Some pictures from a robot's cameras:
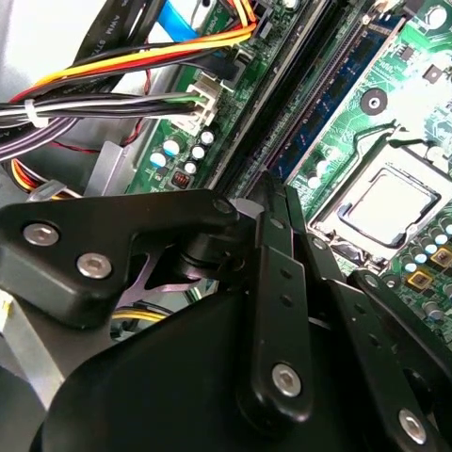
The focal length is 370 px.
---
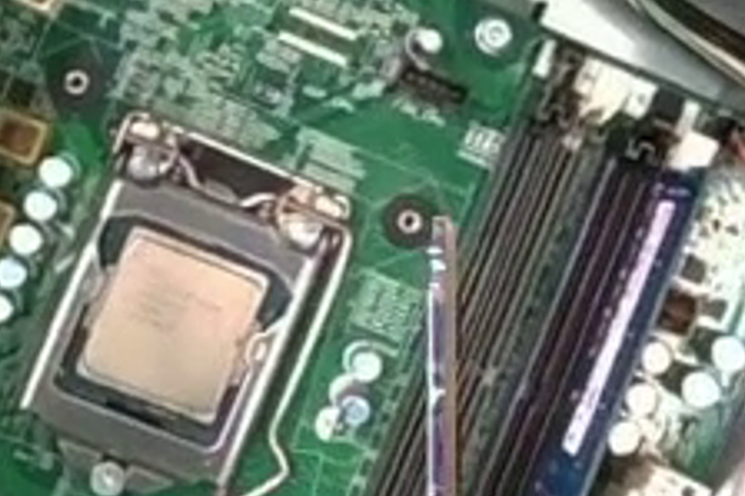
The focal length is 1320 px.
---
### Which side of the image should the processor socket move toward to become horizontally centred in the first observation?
left

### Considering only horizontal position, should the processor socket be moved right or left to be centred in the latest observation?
right

